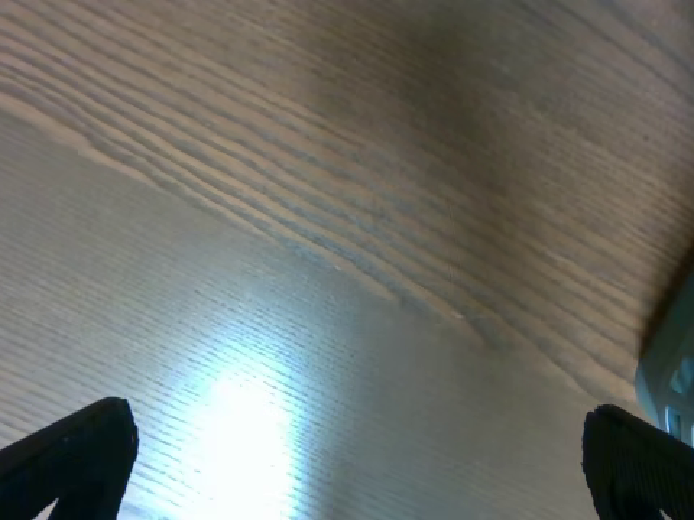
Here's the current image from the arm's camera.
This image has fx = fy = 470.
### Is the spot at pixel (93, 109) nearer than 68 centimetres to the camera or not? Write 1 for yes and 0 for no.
1

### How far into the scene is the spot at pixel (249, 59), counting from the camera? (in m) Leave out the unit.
0.273

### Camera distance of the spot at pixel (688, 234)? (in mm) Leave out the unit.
293

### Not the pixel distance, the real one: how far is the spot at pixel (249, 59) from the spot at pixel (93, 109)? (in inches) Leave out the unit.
3.7

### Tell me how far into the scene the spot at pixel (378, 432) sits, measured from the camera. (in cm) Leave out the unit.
29.9

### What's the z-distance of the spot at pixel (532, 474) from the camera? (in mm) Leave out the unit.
305

